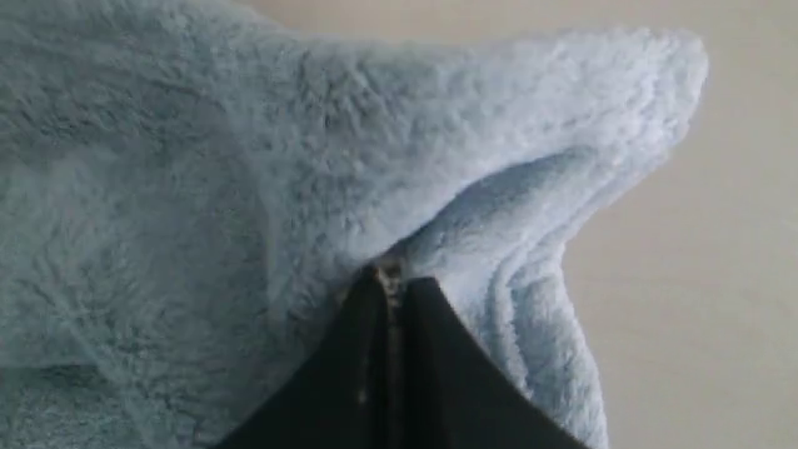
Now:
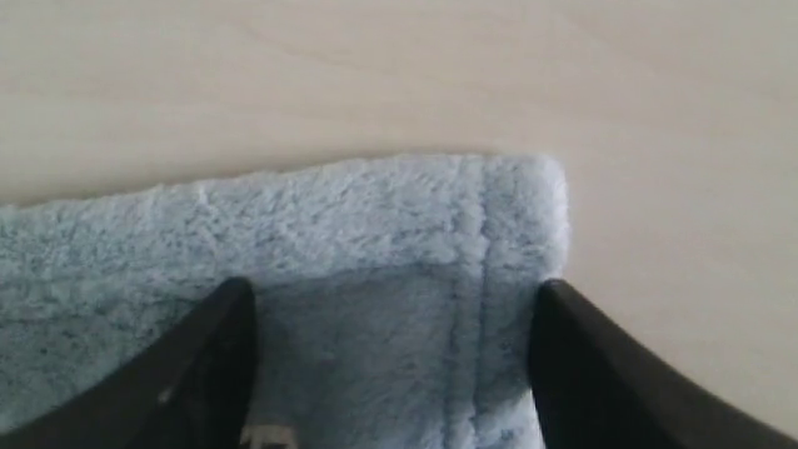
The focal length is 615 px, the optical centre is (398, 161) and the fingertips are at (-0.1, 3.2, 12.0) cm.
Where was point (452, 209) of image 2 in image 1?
[633, 89]
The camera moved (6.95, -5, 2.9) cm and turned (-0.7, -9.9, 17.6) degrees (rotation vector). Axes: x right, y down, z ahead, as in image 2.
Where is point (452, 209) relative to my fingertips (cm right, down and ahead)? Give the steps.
In image 1: (633, 89)
Lens distortion: small
Corrected for the turn = (633, 89) rotated by (0.7, 9.9, -17.6) degrees = (725, -15)
Shift in x = 725 - 452 = 273 px
Pixels from centre = 725 - 398 = 327 px
Depth = (focal length * move right - pixels from centre * move ahead) / shift = (615 * 6.95 - 327 * 2.9) / 273 = (4274.25 - 948.3) / 273 = 3325.95 / 273 = 12.2 cm
Right of the camera = (x - centre x) * depth / focal length = (452 - 398) * 12.2 / 615 = 1.1 cm
Down from the camera = (y - centre y) * depth / focal length = (209 - 161) * 12.2 / 615 = 1.0 cm
Offset = (right, down, depth) - fingertips = (1.1, 1.0, 12.2) - (-0.1, 3.2, 12.0) = (1.2, -2.2, 0.2) cm
Between the fingers? no
